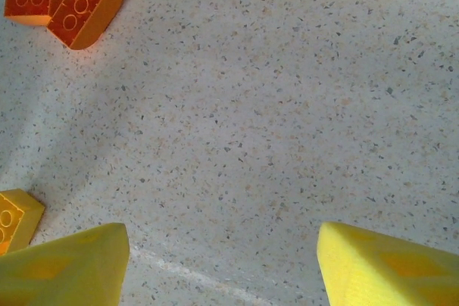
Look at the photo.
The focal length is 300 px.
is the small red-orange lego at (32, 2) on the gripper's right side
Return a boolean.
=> False
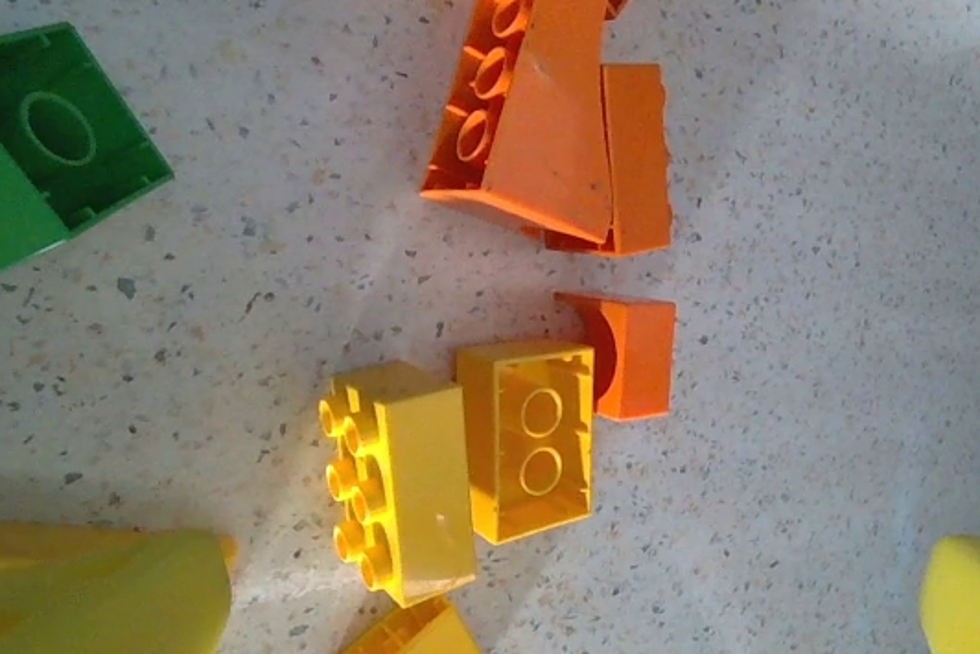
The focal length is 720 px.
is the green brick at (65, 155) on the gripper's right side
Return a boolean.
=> False
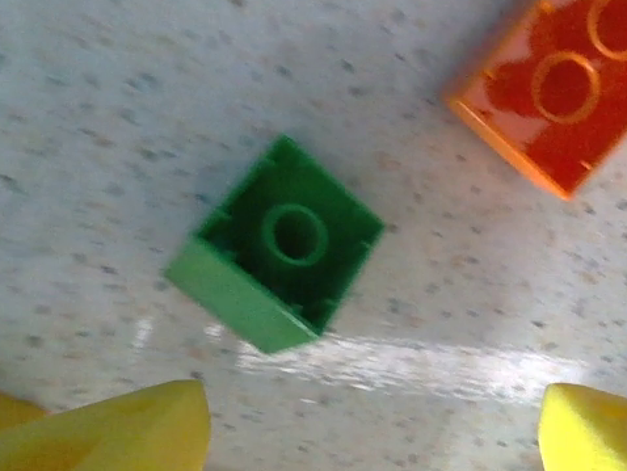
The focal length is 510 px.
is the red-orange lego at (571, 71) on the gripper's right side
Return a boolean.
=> True
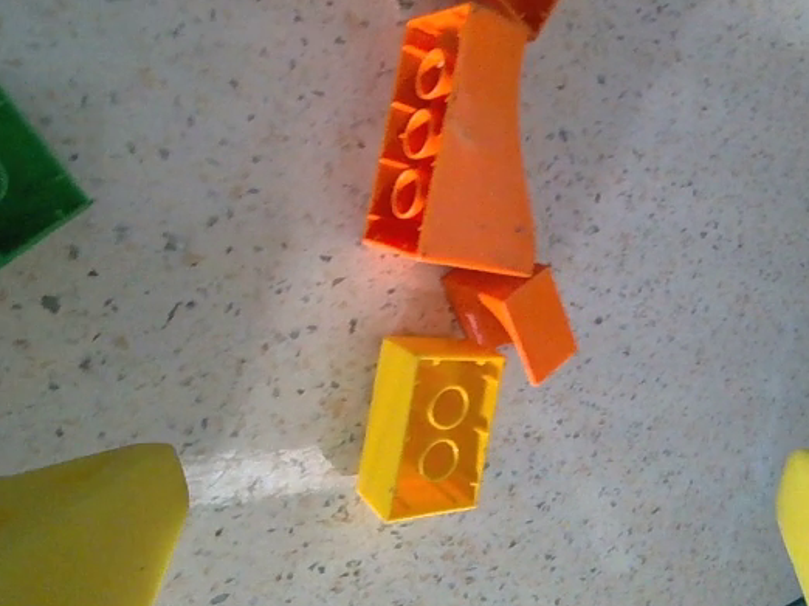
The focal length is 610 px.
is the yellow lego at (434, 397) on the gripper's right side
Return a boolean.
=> False
